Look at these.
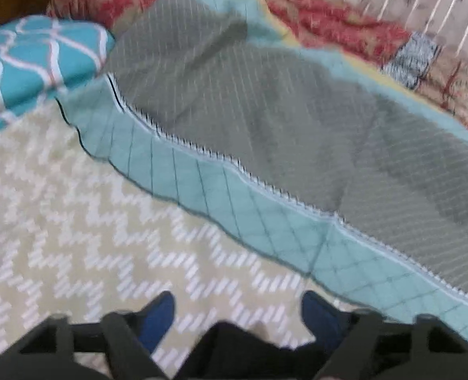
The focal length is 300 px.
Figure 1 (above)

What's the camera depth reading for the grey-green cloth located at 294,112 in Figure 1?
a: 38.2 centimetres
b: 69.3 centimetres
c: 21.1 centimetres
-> a
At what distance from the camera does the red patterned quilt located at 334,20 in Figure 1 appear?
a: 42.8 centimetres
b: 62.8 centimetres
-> b
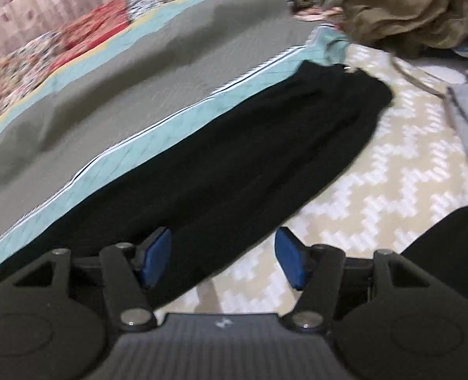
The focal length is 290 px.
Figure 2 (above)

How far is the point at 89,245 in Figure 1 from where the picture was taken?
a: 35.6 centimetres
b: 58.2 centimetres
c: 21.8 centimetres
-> c
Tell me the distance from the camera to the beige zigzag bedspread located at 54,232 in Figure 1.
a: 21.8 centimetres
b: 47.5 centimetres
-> a
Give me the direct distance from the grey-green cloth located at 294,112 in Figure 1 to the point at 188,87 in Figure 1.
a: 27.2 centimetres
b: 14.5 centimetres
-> b
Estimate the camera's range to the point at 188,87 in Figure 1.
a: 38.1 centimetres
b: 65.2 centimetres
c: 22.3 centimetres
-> a
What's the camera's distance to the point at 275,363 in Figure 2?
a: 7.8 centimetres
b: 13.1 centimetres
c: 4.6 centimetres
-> c
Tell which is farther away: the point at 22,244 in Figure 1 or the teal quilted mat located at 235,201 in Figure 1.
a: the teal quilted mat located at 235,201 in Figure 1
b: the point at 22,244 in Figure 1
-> a
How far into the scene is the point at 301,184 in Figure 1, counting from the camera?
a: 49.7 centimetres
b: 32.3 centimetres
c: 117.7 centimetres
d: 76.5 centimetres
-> b
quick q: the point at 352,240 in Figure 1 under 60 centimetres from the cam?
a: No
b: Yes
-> b
